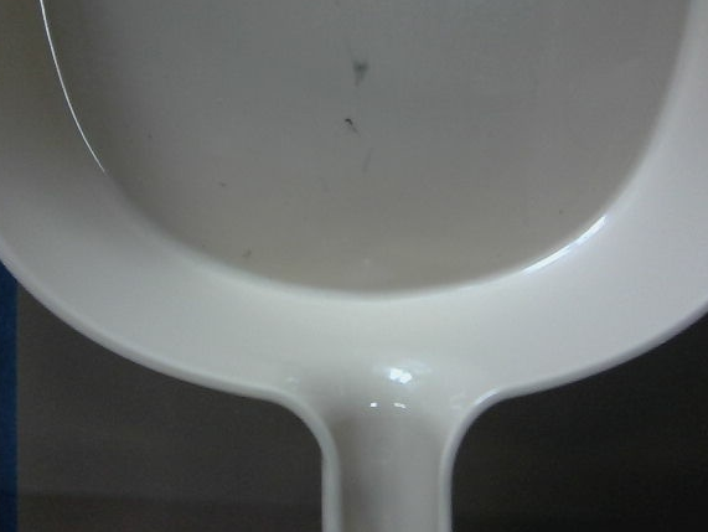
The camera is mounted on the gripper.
[request] The spot at pixel <579, 445> vs the spot at pixel <11, 180>, which is nearer the lens?
A) the spot at pixel <579, 445>
B) the spot at pixel <11, 180>
[reply] B
[request] For this photo, is the spot at pixel <273, 393> or the spot at pixel <414, 344> closer to the camera?
A) the spot at pixel <273, 393>
B) the spot at pixel <414, 344>
[reply] A
[request] Nearer to camera: the spot at pixel <432, 492>, or the spot at pixel <646, 479>?
A) the spot at pixel <646, 479>
B) the spot at pixel <432, 492>
[reply] B
[request] What is the depth value of the spot at pixel <449, 449>?
A) 13 inches
B) 5 inches
C) 8 inches
[reply] B
